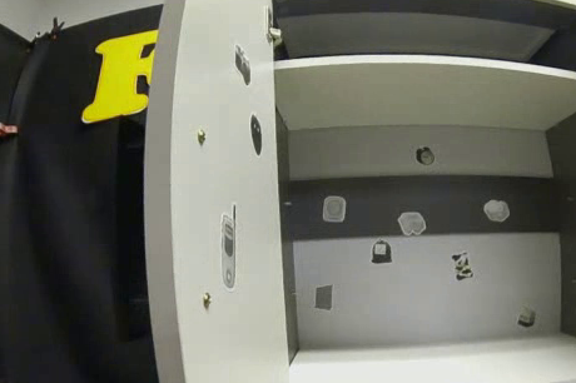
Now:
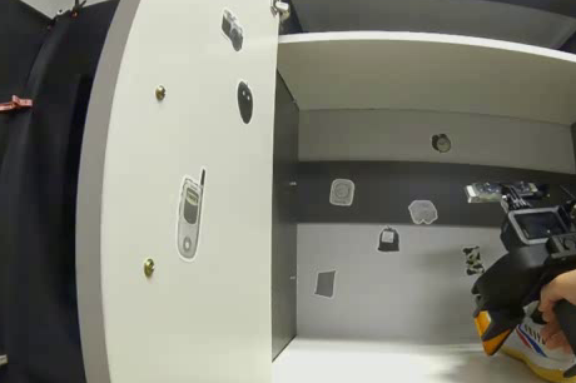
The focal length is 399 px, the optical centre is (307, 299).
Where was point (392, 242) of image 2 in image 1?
[385, 253]
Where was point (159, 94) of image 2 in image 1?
[201, 138]
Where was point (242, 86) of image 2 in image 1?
[253, 119]
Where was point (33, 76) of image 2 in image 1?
[16, 102]
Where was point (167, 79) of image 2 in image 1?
[204, 122]
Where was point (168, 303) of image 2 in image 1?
[221, 332]
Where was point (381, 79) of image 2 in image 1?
[366, 99]
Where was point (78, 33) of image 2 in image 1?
[60, 57]
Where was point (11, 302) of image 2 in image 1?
[11, 330]
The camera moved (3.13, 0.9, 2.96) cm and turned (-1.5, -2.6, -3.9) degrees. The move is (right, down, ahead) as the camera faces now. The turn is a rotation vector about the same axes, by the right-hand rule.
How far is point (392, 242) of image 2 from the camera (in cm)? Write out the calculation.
Match in image 1: (385, 253)
Lens distortion: too large to triangulate
Depth ≈ 64.2 cm
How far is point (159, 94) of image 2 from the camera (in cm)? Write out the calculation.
Match in image 1: (201, 138)
Lens distortion: too large to triangulate
Depth ≈ 16.3 cm
